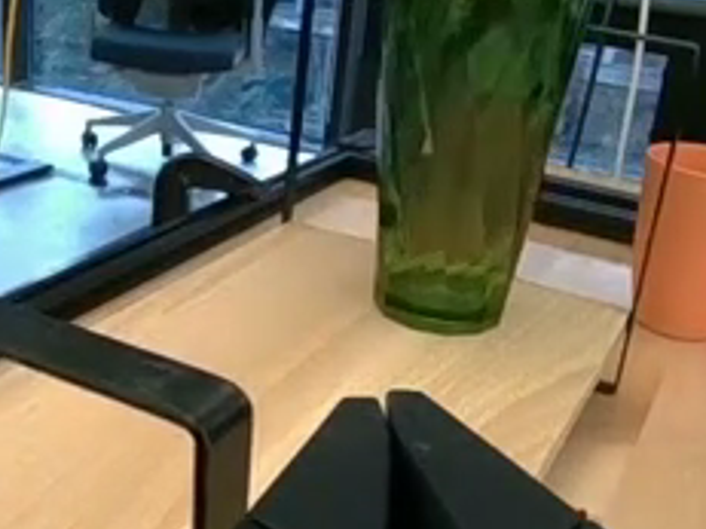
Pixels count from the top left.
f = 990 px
### Tell me how far it is between pixel (123, 475) and pixel (499, 178). I need it in centimeters.
20.7 cm

### Where along the depth axis is pixel (194, 7), counting from the camera? I need it in centimeters.
345.4 cm

### What depth would a depth sensor at the camera report for pixel (334, 163)? I need it in centimeters.
81.4 cm

### What is the distance between pixel (194, 7) and pixel (215, 224), measured point to point? I need it in centimeters.
296.7 cm

### Pixel (673, 102) is how far from pixel (334, 163)? I need it in centimeters.
46.8 cm

### Which of pixel (499, 178) and pixel (123, 475) is at the front, depth-wise?
Pixel (123, 475)

### Range to pixel (215, 224)? I need it in centimeters.
65.9 cm

### Guess how far pixel (175, 90) is from the lens. I need it in centimeters.
360.7 cm

